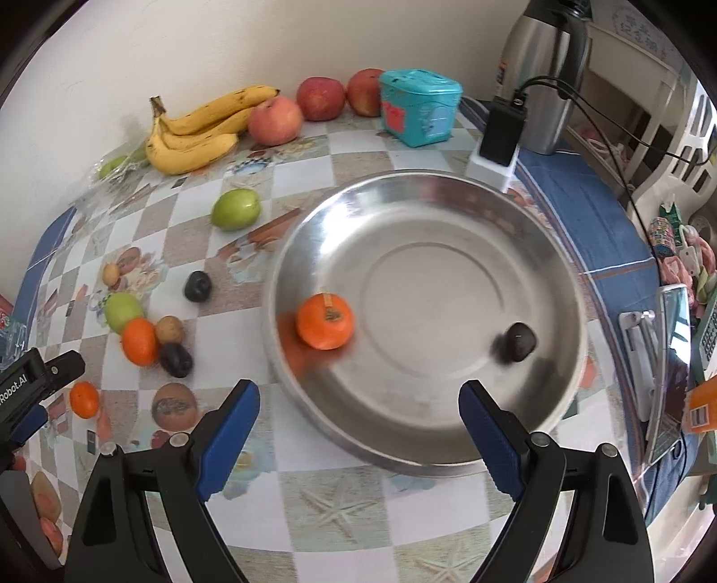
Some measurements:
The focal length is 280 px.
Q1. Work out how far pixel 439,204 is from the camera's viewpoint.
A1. Estimated at 22.6 centimeters.

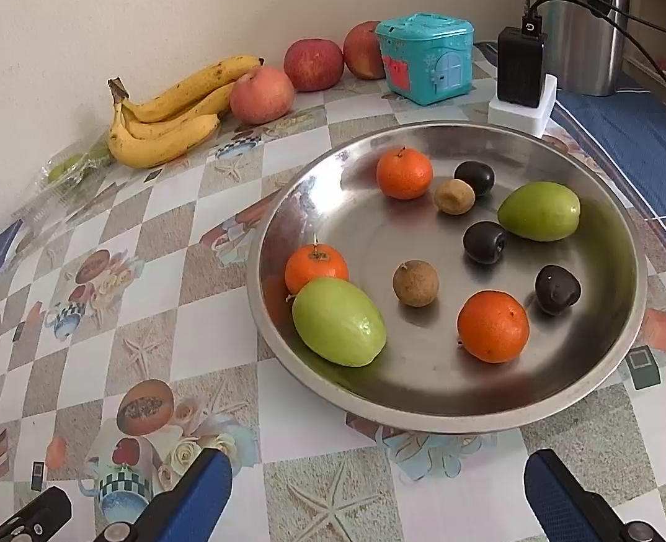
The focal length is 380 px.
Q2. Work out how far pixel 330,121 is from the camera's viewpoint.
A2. Estimated at 36.8 centimeters.

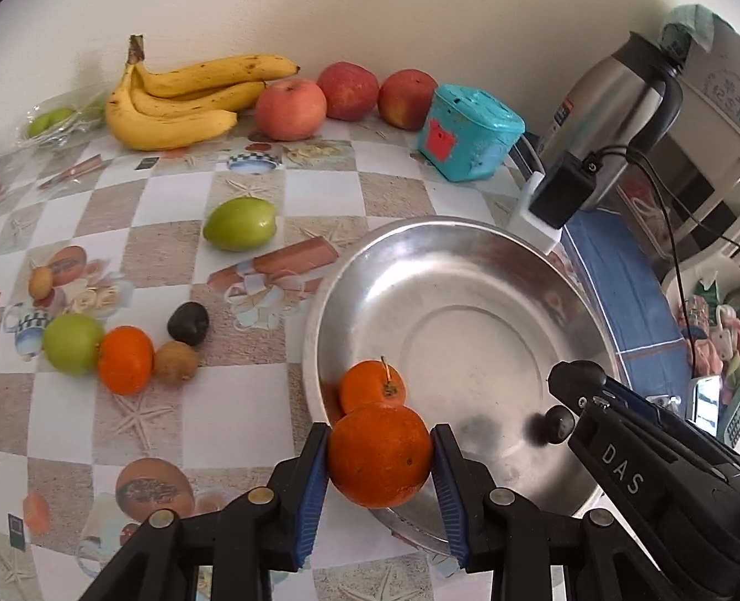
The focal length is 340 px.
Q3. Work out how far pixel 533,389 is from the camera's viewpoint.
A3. Estimated at 22.3 centimeters.

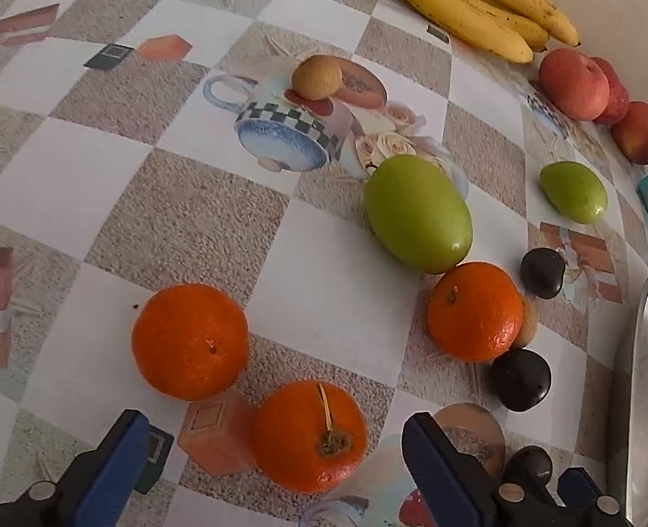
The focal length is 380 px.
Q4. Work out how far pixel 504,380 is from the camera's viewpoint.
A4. Estimated at 14.2 centimeters.

